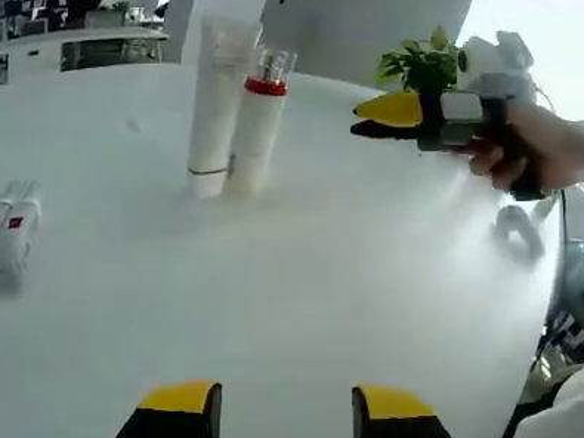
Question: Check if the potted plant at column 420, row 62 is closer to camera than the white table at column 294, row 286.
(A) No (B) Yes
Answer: A

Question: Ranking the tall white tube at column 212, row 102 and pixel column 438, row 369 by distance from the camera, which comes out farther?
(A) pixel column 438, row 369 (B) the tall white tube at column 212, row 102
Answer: B

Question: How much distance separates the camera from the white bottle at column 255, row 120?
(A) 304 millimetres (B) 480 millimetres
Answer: A

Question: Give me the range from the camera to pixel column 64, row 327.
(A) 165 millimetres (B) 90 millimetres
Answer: A

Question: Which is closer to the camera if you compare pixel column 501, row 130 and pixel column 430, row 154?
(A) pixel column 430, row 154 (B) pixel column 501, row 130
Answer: B

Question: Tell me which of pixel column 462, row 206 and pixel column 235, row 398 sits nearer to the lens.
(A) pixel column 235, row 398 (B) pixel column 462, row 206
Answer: A

